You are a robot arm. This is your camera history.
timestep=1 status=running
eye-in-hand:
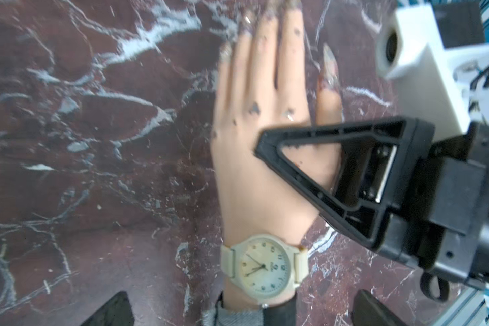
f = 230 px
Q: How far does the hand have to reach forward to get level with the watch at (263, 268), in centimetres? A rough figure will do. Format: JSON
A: {"estimate_cm": 3}
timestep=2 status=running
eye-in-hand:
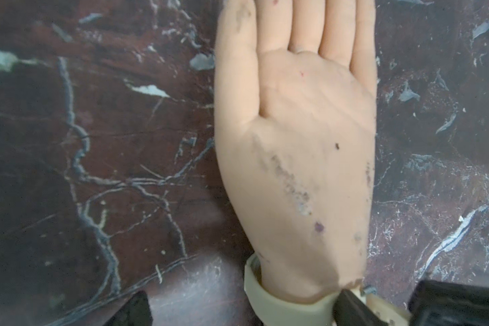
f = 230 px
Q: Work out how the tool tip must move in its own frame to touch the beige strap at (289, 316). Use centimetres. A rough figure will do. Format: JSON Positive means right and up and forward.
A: {"right_cm": 2, "up_cm": -1, "forward_cm": 0}
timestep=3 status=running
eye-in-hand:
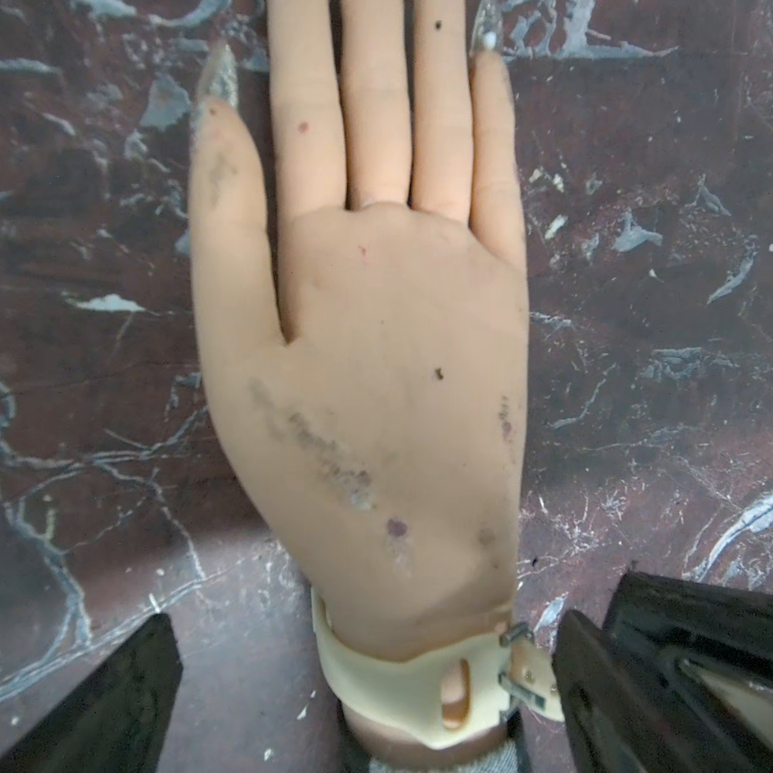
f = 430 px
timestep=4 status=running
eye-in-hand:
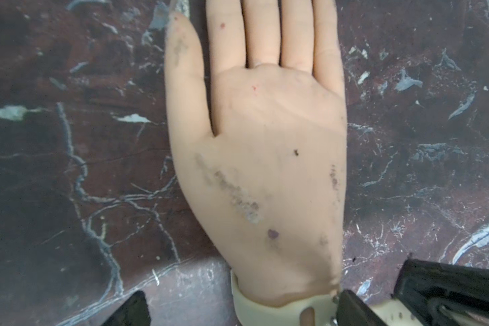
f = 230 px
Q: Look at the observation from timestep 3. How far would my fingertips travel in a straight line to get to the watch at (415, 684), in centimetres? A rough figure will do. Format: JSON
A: {"estimate_cm": 2}
